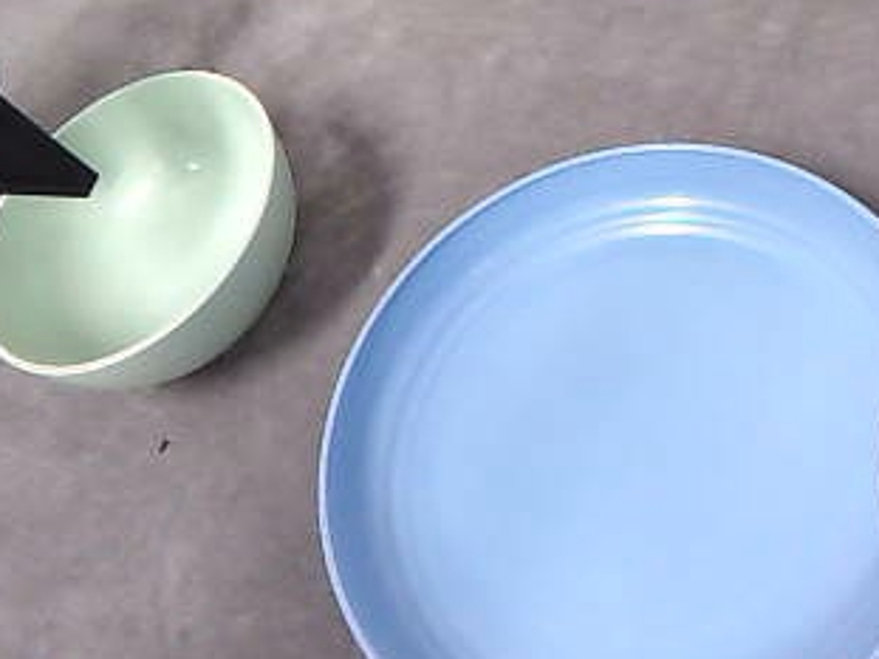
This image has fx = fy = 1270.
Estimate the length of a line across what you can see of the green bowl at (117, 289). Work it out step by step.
Actual span ≈ 13.2 cm
Edges: (35, 371), (257, 103)
Span in the image = sqrt((257 - 35)^2 + (371 - 103)^2) = 348 px
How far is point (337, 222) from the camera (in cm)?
50.9
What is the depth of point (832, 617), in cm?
34.3
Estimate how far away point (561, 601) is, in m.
0.38
